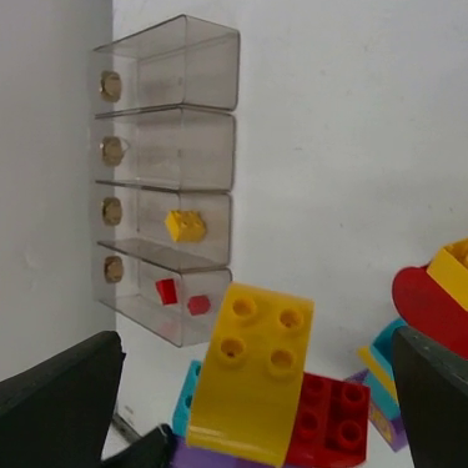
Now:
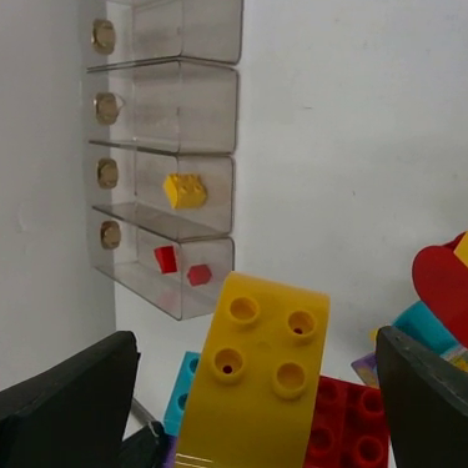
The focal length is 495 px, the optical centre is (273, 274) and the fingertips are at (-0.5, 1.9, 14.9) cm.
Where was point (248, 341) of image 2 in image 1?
[247, 333]
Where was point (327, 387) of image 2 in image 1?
[313, 382]
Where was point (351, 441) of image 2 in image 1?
[334, 425]
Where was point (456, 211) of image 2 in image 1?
[430, 238]
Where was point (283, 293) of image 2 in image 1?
[275, 296]
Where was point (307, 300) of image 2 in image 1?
[295, 301]
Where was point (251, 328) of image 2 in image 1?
[249, 323]
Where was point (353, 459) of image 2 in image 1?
[337, 440]
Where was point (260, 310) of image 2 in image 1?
[256, 308]
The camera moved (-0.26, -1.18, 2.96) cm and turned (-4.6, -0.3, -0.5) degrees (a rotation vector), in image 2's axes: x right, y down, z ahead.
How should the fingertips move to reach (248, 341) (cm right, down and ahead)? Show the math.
Same point in image 1: (247, 333)
Lens distortion: small
With the camera's turn undone = (247, 333) rotated by (4.6, 0.3, 0.5) degrees = (249, 293)
Parallax in y = 293 - 341 = -48 px
Pixels from centre = 293 - 274 = 19 px
Depth = (focal length * move down - pixels from centre * move ahead) / parallax = (495 * (-1.18) - 19 * 2.96) / (-48) = (-584.1 - 56.24) / (-48) = -640.34 / (-48) = 13.3 cm
Right of the camera = (x - centre x) * depth / focal length = (248 - 273) * 13.3 / 495 = -0.7 cm
Down from the camera = (y - centre y) * depth / focal length = (341 - 274) * 13.3 / 495 = 1.8 cm
From the fingertips = (right, down, depth) - fingertips = (-0.7, 1.8, 13.3) - (-0.5, 1.9, 14.9) = (-0.2, -0.1, -1.6) cm
Between the fingers? maybe
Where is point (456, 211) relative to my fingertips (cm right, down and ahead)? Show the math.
Same point in image 1: (430, 238)
Lens distortion: small
With the camera's turn undone = (430, 238) rotated by (4.6, 0.3, 0.5) degrees = (435, 199)
Parallax in x = 435 - 456 = -21 px
Pixels from centre = 435 - 273 = 162 px
Depth = (focal length * move right - pixels from centre * move ahead) / parallax = (495 * (-0.26) - 162 * 2.96) / (-21) = (-128.7 - 479.52) / (-21) = -608.22 / (-21) = 29.0 cm
Right of the camera = (x - centre x) * depth / focal length = (456 - 273) * 29.0 / 495 = 10.7 cm
Down from the camera = (y - centre y) * depth / focal length = (211 - 274) * 29.0 / 495 = -3.7 cm
From the fingertips = (right, down, depth) - fingertips = (10.7, -3.7, 29.0) - (-0.5, 1.9, 14.9) = (11.2, -5.6, 14.1) cm
Between the fingers? no
